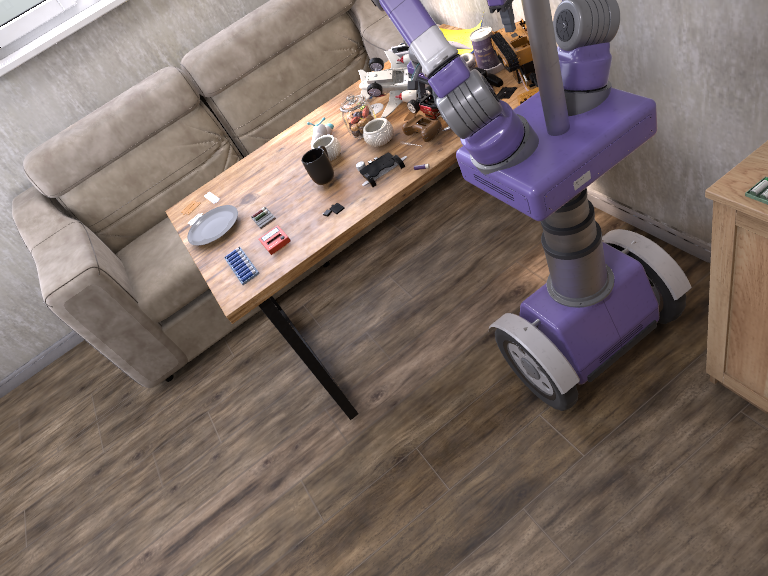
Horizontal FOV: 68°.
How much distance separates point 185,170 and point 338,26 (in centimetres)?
101.9

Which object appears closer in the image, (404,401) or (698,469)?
(698,469)

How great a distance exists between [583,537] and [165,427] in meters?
1.776

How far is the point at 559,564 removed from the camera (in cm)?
160.0

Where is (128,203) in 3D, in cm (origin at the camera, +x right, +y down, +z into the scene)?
(-118.5, -39.2, 265.4)

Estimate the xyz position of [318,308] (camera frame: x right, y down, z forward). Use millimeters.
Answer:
(-306, 96, 2673)

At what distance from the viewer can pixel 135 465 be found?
7.995ft

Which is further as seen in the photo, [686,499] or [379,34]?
[379,34]

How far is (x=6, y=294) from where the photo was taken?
290.4 cm

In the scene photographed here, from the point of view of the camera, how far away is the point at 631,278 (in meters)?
1.717

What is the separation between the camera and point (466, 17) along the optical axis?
7.877ft

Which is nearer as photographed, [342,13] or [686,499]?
[686,499]

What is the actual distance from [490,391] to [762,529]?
0.862m

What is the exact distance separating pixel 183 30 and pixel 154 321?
1395 millimetres

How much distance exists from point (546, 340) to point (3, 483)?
2570 mm

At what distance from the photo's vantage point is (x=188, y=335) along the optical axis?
260.4 centimetres

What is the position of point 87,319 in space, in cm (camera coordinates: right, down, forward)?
(-119.9, 12.7, 231.5)

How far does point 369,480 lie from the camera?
6.519ft

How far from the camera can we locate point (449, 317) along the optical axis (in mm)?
2345

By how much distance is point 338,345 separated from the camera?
8.099ft

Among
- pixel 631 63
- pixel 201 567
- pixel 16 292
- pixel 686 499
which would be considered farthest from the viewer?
pixel 16 292

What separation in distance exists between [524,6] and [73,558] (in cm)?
245.3

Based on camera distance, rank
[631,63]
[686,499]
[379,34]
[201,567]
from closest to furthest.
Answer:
[686,499] < [631,63] < [201,567] < [379,34]
